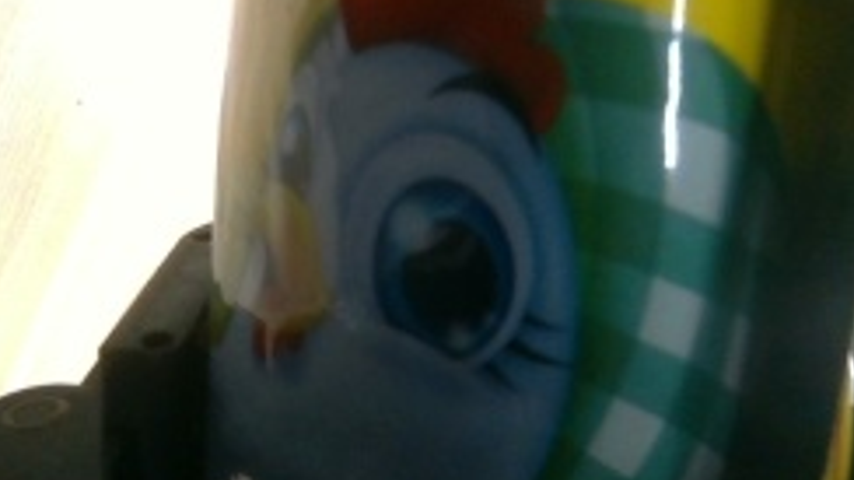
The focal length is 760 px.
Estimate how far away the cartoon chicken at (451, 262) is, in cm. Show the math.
Real size ≈ 2.9 cm
Opposite edges: (266, 209), (575, 298)
Size in the image = √((575 − 266)² + (298 − 209)²) = 322 px
Depth = focal length × real size ÷ size in the image = 760 × 2.9 ÷ 322 = 6.8 cm
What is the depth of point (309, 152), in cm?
6.6
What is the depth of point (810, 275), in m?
0.06
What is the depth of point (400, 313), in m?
0.06
